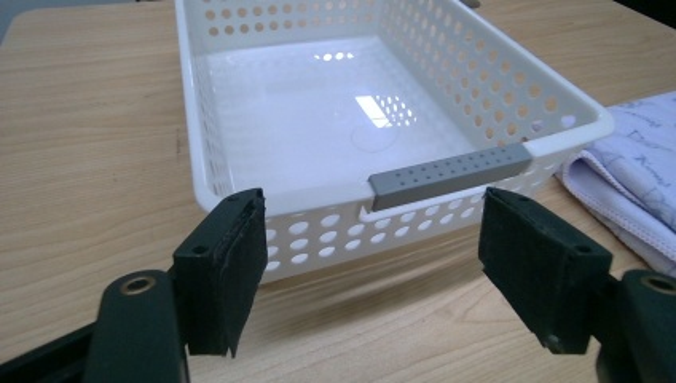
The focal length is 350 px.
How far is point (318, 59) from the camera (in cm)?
35.3
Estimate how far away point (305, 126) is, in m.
0.284
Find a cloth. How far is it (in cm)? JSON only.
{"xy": [617, 176], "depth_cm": 23.2}
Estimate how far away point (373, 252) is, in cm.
19.7
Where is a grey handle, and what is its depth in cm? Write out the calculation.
Pixel: (423, 181)
Edge pixels: (445, 158), (453, 190)
Apparent size = √((453 − 445)² + (190 − 158)²) = 33 px
Actual size ≈ 1.4 cm
Depth = focal length × actual size / apparent size = 350 × 1.4 / 33 = 14.8 cm
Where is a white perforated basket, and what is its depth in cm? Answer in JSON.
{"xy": [372, 107], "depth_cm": 30.7}
